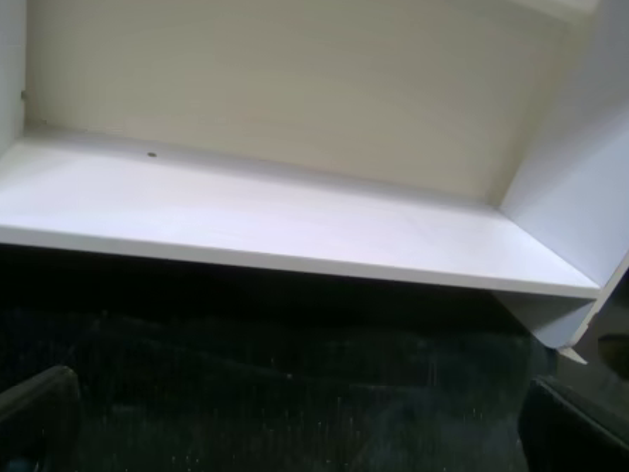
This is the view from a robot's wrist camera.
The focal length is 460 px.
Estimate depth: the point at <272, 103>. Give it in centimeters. The camera is 48.2cm from the point at <272, 103>.
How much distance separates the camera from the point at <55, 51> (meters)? Somewhere near 0.410m.
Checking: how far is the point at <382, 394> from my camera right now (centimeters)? Depth: 36.0cm.
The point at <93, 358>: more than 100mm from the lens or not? yep
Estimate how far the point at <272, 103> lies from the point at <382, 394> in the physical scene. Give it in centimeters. Around 30.4cm, point to point.
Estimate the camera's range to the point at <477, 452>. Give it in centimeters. Looks like 33.3cm.
